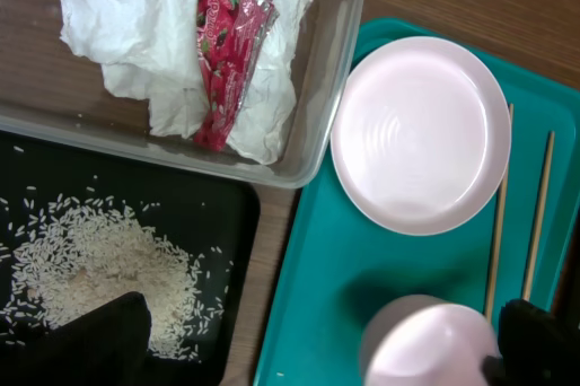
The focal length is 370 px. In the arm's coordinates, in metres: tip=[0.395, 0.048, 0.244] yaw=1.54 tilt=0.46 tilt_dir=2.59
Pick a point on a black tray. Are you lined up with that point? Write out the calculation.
Black tray: pixel (58, 167)
Going straight down, the gripper lands at: (259, 204)
Offset right in the picture ≈ -0.161 m
Offset up in the picture ≈ 0.032 m
Picture right, in the arm's axes = (cos(yaw), sin(yaw)) = (cos(1.54), sin(1.54)) = (0.031, 1.000)
Picture up, in the arm's axes = (-sin(yaw), cos(yaw)) = (-1.000, 0.031)
Move = offset right × picture right + offset up × picture up = -0.161 × (0.031, 1.000) + 0.032 × (-1.000, 0.031) = (-0.037, -0.160) m
Goal = tip + move = (0.395, 0.048) + (-0.037, -0.160) = (0.358, -0.112) m
Length of the move = √((-0.037)² + (-0.160)²) = 0.164 m
Lined up (within 0.02 m)? 0.164 ≥ 0.02, so no
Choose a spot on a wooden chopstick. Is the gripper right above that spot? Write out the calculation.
Wooden chopstick: pixel (552, 133)
Going straight down, the gripper lands at: (259, 204)
Offset right in the picture ≈ 0.317 m
Offset up in the picture ≈ 0.074 m
Picture right, in the arm's axes = (cos(yaw), sin(yaw)) = (cos(1.54), sin(1.54)) = (0.031, 1.000)
Picture up, in the arm's axes = (-sin(yaw), cos(yaw)) = (-1.000, 0.031)
Move = offset right × picture right + offset up × picture up = 0.317 × (0.031, 1.000) + 0.074 × (-1.000, 0.031) = (-0.064, 0.319) m
Goal = tip + move = (0.395, 0.048) + (-0.064, 0.319) = (0.331, 0.367) m
Length of the move = √((-0.064)² + 0.319²) = 0.325 m
Lined up (within 0.02 m)? 0.325 ≥ 0.02, so no
